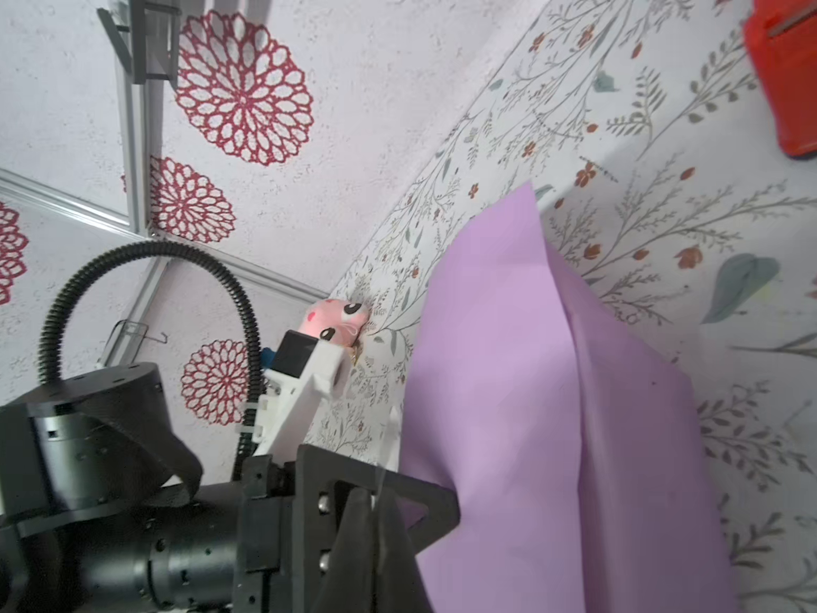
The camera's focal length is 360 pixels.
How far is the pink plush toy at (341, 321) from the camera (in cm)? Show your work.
Actual size ≈ 8.6 cm
Opposite edges: (308, 310), (361, 328)
Size in the image = √((361 - 308)² + (328 - 310)²) = 56 px
Depth = focal length × actual size / size in the image = 360 × 8.6 / 56 = 55.3 cm
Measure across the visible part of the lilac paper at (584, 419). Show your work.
Actual size ≈ 14.5 cm
Opposite edges: (400, 458), (691, 397)
Size in the image = √((691 - 400)² + (458 - 397)²) = 297 px
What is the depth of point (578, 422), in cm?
12.6
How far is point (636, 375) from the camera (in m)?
0.137
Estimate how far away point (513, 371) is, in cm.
15.2
